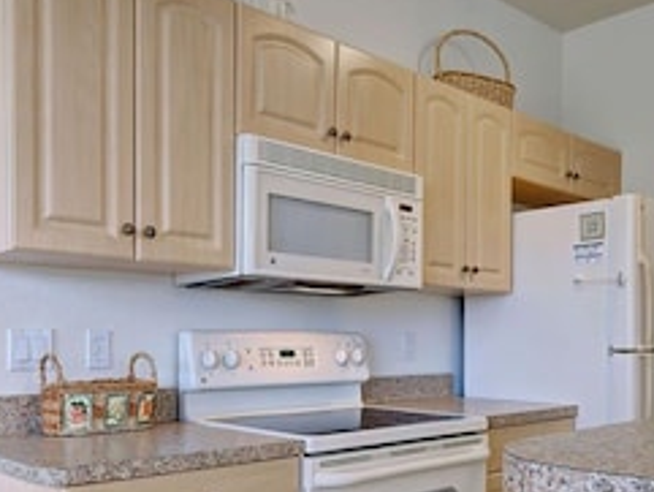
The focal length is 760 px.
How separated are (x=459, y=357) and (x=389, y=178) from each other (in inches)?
44.0

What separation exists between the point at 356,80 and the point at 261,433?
1.23m

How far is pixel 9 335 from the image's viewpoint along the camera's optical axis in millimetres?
2057

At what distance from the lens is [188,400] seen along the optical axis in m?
2.31

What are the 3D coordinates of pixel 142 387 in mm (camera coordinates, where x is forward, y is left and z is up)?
(2162, 527, -414)

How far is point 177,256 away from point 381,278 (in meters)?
0.73

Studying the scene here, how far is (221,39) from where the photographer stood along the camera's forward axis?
223cm

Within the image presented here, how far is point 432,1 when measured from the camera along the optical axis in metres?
3.45

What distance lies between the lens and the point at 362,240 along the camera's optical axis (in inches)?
97.3

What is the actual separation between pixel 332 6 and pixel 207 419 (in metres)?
1.65

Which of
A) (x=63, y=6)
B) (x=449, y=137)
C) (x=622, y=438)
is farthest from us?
(x=449, y=137)

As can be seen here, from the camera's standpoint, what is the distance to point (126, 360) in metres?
2.26

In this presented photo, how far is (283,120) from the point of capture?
2.38 m

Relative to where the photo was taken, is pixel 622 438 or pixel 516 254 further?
pixel 516 254

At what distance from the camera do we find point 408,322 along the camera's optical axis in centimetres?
312

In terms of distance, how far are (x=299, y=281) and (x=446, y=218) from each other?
2.50ft

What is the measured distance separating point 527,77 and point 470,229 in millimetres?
1265

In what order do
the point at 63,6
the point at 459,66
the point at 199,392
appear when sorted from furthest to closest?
the point at 459,66, the point at 199,392, the point at 63,6

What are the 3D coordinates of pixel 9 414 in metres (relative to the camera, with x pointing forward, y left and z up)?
(2.01, 0.85, -0.46)

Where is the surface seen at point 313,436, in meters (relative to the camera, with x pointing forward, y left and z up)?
(1.99, 0.03, -0.52)

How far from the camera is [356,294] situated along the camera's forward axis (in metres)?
2.84

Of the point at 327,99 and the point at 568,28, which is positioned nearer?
the point at 327,99

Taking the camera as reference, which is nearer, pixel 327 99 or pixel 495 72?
pixel 327 99
